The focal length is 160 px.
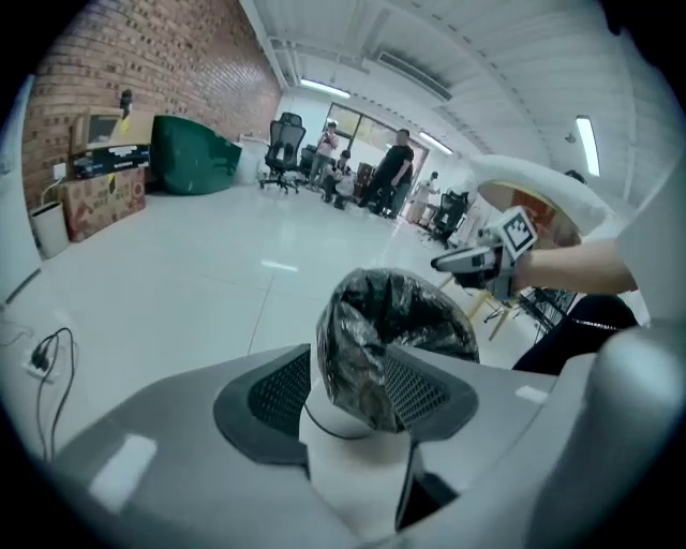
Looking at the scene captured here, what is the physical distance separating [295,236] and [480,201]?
12.437ft

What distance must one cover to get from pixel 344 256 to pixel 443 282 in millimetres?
719

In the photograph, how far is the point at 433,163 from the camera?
4297 mm

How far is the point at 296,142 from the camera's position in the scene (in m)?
1.91

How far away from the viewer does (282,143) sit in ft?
6.14

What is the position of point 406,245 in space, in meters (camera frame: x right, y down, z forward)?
(0.808, -0.313, 2.039)

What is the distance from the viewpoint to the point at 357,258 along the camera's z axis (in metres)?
1.11

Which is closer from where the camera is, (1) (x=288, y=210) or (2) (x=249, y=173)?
(1) (x=288, y=210)

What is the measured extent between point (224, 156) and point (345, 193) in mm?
1913

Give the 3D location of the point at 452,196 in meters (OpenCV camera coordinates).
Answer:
(2.136, -1.433, 2.715)

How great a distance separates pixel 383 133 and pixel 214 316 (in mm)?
5840

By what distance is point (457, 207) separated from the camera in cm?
273.6

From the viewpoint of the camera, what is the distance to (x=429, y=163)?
4.34m

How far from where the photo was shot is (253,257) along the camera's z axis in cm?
71.6

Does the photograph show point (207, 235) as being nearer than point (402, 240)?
Yes

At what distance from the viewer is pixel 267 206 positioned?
1.47 metres

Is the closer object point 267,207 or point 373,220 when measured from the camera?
point 267,207

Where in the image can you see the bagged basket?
(391,323)
